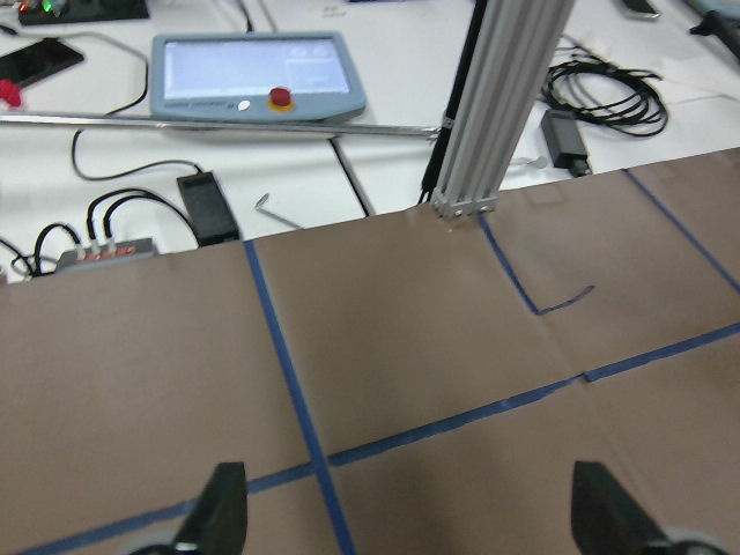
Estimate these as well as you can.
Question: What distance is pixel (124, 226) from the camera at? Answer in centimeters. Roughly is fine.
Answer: 60 cm

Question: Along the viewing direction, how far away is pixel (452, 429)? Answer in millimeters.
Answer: 441 mm

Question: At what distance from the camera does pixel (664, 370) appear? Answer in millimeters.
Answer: 503 mm

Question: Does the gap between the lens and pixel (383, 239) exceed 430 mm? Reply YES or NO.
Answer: YES

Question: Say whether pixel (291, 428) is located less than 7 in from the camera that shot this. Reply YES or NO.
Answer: NO

